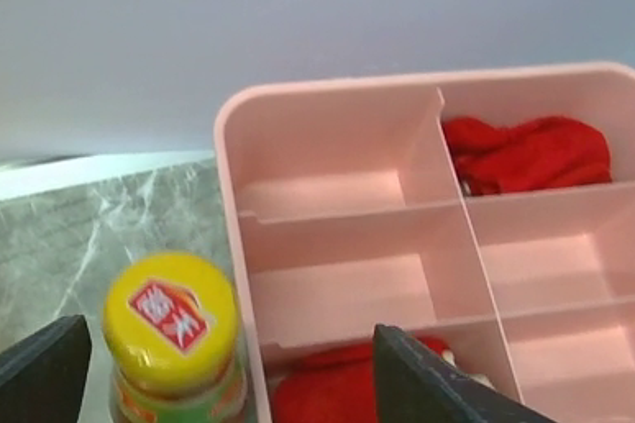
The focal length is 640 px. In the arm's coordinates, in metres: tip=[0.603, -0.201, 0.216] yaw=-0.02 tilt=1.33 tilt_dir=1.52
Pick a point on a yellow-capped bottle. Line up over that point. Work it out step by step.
Yellow-capped bottle: pixel (171, 317)
Going straight down, the gripper lands at: (229, 340)
Offset right in the picture: about -0.013 m
Offset up in the picture: about 0.005 m
Picture right, in the arm's axes = (cos(yaw), sin(yaw)) = (cos(-0.02), sin(-0.02)) = (1.000, -0.020)
Picture up, in the arm's axes = (-sin(yaw), cos(yaw)) = (0.020, 1.000)
Move = offset right * picture right + offset up * picture up = -0.013 * (1.000, -0.020) + 0.005 * (0.020, 1.000) = (-0.013, 0.005) m
Goal = tip + move = (0.603, -0.201) + (-0.013, 0.005) = (0.590, -0.196) m
Distance to move = sqrt((-0.013)^2 + 0.005^2) = 0.014 m
Lined up before moving (within 0.02 m)? 0.014 < 0.02, so yes
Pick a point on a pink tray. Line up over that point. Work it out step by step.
Pink tray: pixel (606, 305)
Going straight down, the gripper lands at: (229, 340)
Offset right in the picture: about 0.187 m
Offset up in the picture: about 0.065 m
Picture right, in the arm's axes = (cos(yaw), sin(yaw)) = (cos(-0.02), sin(-0.02)) = (1.000, -0.020)
Picture up, in the arm's axes = (-sin(yaw), cos(yaw)) = (0.020, 1.000)
Move = offset right * picture right + offset up * picture up = 0.187 * (1.000, -0.020) + 0.065 * (0.020, 1.000) = (0.188, 0.061) m
Goal = tip + move = (0.603, -0.201) + (0.188, 0.061) = (0.791, -0.140) m
Distance to move = sqrt(0.188^2 + 0.061^2) = 0.198 m
Lined up before moving (within 0.02 m)? 0.198 >= 0.02, so no
